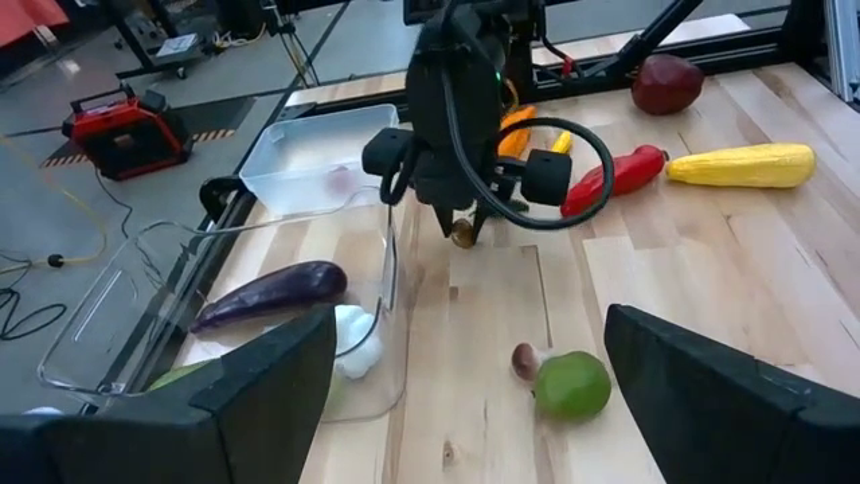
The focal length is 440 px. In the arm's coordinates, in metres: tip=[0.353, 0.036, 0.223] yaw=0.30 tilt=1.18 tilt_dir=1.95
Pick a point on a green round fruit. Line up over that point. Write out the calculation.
Green round fruit: at (571, 382)
Spot straight below the gripper: below the picture
Gap right in the picture ≈ 0.046 m
Gap up in the picture ≈ 0.084 m
Picture right, in the arm's axes = (cos(yaw), sin(yaw)) = (cos(0.30), sin(0.30)) = (0.955, 0.296)
Picture up, in the arm's axes = (-sin(yaw), cos(yaw)) = (-0.296, 0.955)
Move = gap right * picture right + gap up * picture up = 0.046 * (0.955, 0.296) + 0.084 * (-0.296, 0.955) = (0.019, 0.094) m
Goal = tip + move = (0.353, 0.036) + (0.019, 0.094) = (0.372, 0.130) m
Distance to move = sqrt(0.019^2 + 0.094^2) = 0.096 m
Lined up before the move (within 0.02 m)? 0.096 >= 0.02, so no
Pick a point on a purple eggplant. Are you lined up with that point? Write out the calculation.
Purple eggplant: at (309, 283)
Spot straight below the gripper: below the picture
Gap right in the picture ≈ -0.167 m
Gap up in the picture ≈ 0.210 m
Picture right, in the arm's axes = (cos(yaw), sin(yaw)) = (cos(0.30), sin(0.30)) = (0.955, 0.296)
Picture up, in the arm's axes = (-sin(yaw), cos(yaw)) = (-0.296, 0.955)
Move = gap right * picture right + gap up * picture up = -0.167 * (0.955, 0.296) + 0.210 * (-0.296, 0.955) = (-0.222, 0.151) m
Goal = tip + move = (0.353, 0.036) + (-0.222, 0.151) = (0.131, 0.187) m
Distance to move = sqrt((-0.222)^2 + 0.151^2) = 0.268 m
Lined up (within 0.02 m)? 0.268 >= 0.02, so no
